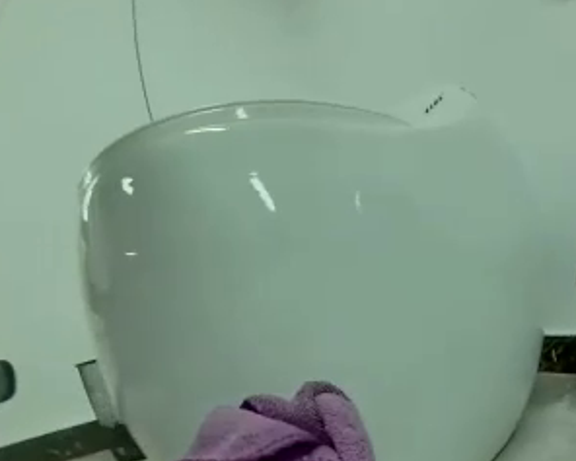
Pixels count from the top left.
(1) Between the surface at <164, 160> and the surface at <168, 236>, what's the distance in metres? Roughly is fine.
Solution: roughly 0.05 m
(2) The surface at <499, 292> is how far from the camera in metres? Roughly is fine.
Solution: roughly 0.25 m
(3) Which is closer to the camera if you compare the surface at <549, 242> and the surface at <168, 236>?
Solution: the surface at <168, 236>
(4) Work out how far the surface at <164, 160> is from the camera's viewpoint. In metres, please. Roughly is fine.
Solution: roughly 0.22 m
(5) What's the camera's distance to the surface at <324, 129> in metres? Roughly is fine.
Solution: roughly 0.23 m
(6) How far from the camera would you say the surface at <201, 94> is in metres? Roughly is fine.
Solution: roughly 1.23 m
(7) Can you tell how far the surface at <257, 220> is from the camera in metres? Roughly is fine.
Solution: roughly 0.21 m
